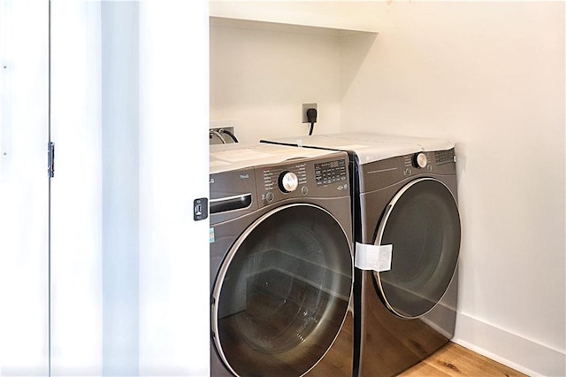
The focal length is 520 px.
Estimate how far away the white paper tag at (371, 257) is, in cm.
162.0
